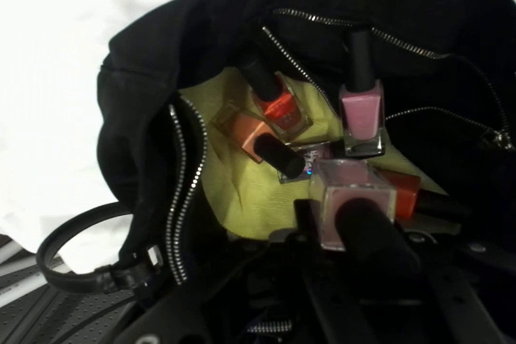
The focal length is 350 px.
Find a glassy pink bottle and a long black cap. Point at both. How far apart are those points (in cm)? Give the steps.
Glassy pink bottle: at (361, 92), depth ≈ 21.7 cm
Long black cap: at (260, 75), depth ≈ 21.0 cm
Gap across the image ≈ 6.3 cm
Depth gap = 21.7 − 21.0 = 0.7 cm
Total distance = √(gap across the image² + depth gap²) = √(6.3² + 0.7²) = 6.3 cm
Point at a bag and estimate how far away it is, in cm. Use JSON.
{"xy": [489, 140], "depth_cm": 23.8}
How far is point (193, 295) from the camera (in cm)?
9.5
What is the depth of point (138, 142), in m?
0.13
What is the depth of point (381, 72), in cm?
22.0
